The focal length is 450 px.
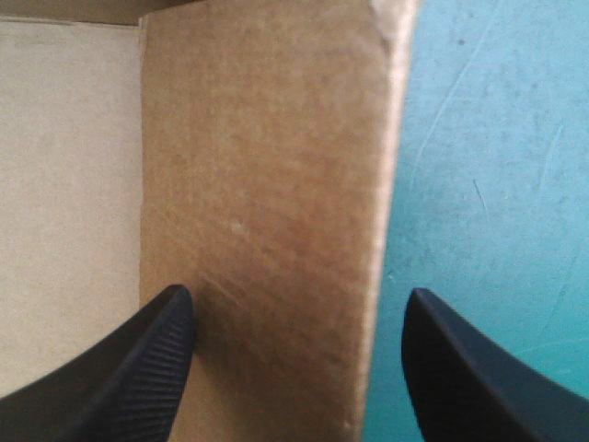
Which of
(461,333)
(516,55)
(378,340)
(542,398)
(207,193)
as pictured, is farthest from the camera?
(378,340)

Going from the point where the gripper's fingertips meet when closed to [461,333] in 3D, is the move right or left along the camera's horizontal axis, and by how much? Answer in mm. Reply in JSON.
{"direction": "right", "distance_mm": 33}

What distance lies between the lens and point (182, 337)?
0.110 meters

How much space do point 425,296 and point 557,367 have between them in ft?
0.391

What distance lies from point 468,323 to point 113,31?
152 mm

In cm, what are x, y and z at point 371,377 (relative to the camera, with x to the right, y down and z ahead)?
(3.4, 7.6, 19.7)

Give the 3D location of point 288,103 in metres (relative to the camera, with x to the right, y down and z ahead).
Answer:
(-0.001, -0.020, 0.093)

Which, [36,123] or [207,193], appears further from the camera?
[36,123]

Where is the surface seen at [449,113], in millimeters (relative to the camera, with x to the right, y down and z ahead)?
(58, -32, 170)

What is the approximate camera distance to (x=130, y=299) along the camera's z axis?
0.190 meters

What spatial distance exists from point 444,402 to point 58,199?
15.8 cm

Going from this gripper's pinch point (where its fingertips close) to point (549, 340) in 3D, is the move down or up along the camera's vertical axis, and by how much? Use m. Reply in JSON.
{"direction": "down", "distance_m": 0.025}

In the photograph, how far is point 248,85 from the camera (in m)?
0.104

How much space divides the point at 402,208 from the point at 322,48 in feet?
0.349

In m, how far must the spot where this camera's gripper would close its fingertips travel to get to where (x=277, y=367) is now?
0.021

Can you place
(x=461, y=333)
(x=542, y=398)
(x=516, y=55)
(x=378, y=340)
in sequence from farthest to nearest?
(x=378, y=340), (x=516, y=55), (x=461, y=333), (x=542, y=398)

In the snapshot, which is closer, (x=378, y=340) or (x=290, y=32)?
(x=290, y=32)

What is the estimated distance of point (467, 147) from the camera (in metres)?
0.172

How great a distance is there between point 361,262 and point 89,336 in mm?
158

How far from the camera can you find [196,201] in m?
0.131

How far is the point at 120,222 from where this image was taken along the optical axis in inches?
7.20

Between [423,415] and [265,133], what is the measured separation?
0.243 feet

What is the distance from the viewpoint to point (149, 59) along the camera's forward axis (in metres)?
0.157

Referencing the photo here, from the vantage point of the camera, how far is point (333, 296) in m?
0.086

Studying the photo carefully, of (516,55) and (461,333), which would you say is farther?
(516,55)

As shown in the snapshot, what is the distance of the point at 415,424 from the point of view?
19.8 cm

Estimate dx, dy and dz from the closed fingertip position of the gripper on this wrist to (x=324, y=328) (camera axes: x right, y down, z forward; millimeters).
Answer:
(5, -7, -33)
